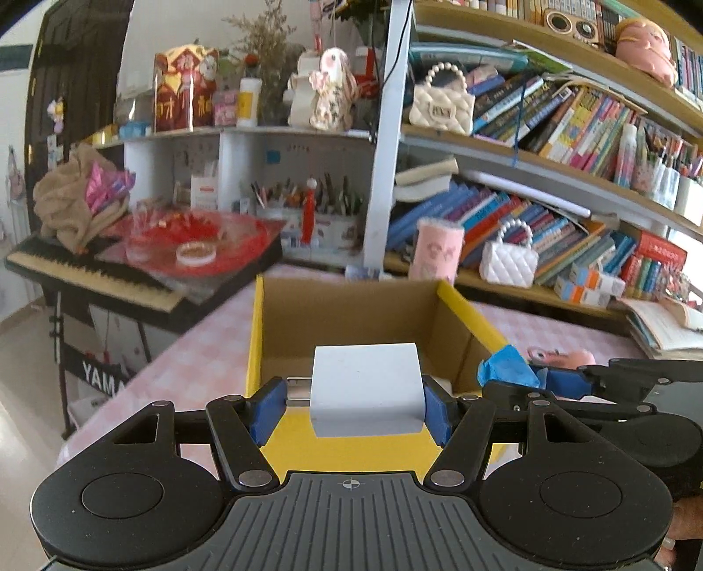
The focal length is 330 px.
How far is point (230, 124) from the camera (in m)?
0.693
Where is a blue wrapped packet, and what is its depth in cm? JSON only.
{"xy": [505, 366], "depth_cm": 19.2}
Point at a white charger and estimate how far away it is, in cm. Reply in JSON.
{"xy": [367, 388], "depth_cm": 12.6}
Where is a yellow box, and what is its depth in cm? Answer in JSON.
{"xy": [351, 447], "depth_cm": 22.2}
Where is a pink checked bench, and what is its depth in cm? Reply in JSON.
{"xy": [184, 374], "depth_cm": 36.7}
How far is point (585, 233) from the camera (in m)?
0.620
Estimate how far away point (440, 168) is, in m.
0.627
